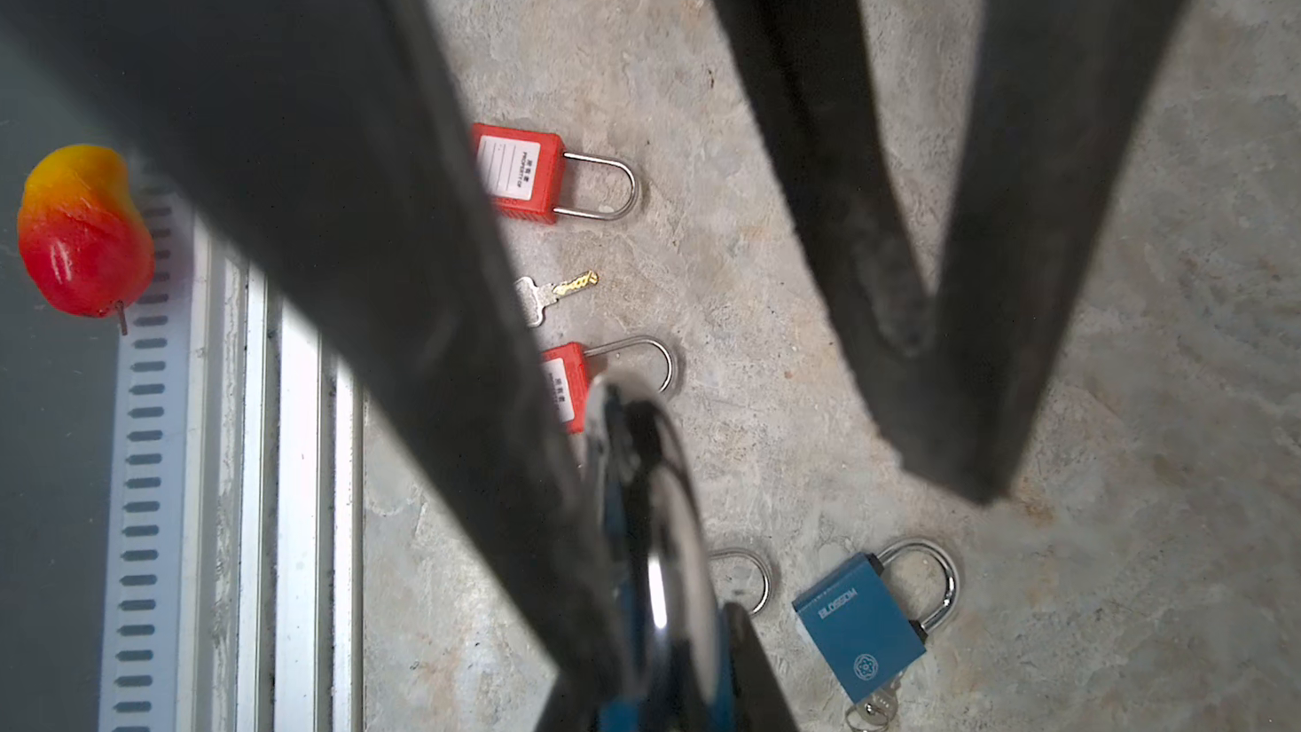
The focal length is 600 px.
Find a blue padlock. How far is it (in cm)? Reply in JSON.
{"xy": [871, 641], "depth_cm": 25.8}
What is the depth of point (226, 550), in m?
0.297
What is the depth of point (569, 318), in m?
0.300
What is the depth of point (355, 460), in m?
0.302
